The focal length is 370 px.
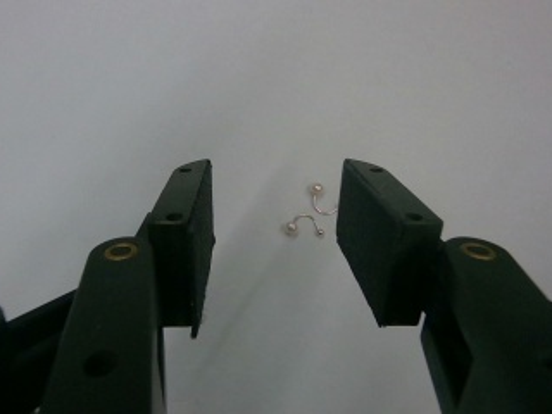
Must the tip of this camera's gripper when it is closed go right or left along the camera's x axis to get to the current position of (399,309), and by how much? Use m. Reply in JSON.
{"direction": "right", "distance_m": 0.025}

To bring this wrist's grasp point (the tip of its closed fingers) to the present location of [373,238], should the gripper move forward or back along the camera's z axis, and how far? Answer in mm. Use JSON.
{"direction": "back", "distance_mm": 22}

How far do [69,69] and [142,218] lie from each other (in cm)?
8.0

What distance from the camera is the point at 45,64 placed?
0.543ft

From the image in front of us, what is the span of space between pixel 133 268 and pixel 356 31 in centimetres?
16.5

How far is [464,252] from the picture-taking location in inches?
3.09

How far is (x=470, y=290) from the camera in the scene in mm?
68

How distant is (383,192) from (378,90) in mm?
105

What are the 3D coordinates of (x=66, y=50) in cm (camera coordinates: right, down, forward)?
(-9.9, -7.4, 16.8)

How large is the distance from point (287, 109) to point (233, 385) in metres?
0.12

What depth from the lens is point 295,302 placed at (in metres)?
0.15

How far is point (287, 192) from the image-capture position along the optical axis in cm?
16.2

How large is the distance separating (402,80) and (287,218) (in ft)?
0.29

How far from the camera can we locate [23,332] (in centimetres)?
6.3

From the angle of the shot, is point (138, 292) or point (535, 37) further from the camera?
point (535, 37)

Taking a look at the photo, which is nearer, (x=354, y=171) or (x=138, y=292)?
(x=138, y=292)

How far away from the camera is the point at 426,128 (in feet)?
0.58

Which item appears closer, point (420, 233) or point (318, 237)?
point (420, 233)

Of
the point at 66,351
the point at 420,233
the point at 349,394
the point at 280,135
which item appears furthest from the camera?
the point at 280,135

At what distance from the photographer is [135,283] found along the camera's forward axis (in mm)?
65

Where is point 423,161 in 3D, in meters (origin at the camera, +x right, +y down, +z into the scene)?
(0.066, -0.020, 0.172)

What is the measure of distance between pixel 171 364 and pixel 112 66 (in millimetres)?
134

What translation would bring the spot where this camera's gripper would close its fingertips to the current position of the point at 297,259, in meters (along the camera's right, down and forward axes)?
(0.006, 0.015, 0.042)

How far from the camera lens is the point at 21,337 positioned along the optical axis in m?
0.06

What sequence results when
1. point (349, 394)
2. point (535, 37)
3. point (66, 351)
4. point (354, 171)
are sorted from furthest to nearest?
1. point (535, 37)
2. point (349, 394)
3. point (354, 171)
4. point (66, 351)

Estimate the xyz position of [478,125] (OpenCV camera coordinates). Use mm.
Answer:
(94, -38, 180)

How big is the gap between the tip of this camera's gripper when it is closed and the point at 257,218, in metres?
0.05
